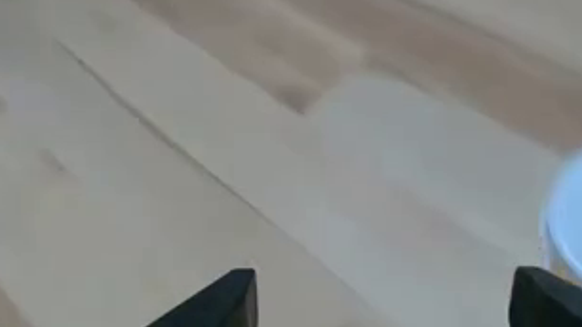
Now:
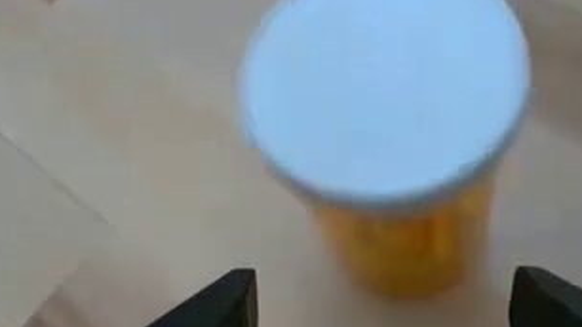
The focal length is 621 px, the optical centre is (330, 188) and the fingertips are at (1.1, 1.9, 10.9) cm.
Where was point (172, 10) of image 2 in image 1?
[404, 129]
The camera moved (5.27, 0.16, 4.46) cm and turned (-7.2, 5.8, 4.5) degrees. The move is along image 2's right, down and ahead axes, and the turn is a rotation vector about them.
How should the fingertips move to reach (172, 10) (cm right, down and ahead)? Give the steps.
In image 1: (404, 129)
Lens distortion: small
With the camera's turn undone = (404, 129) rotated by (7.2, -5.8, -4.5) degrees = (334, 46)
Parallax in x = 334 - 172 = 162 px
Pixels from centre = 334 - 330 = 4 px
Depth = (focal length * move right - pixels from centre * move ahead) / parallax = (621 * 5.27 - 4 * 4.46) / 162 = (3272.67 - 17.84) / 162 = 3254.83 / 162 = 20.1 cm
Right of the camera = (x - centre x) * depth / focal length = (172 - 330) * 20.1 / 621 = -5.1 cm
Down from the camera = (y - centre y) * depth / focal length = (10 - 188) * 20.1 / 621 = -5.8 cm
Offset = (right, down, depth) - fingertips = (-5.1, -5.8, 20.1) - (1.1, 1.9, 10.9) = (-6.2, -7.7, 9.2) cm
Would the fingertips close on that exact spot? no
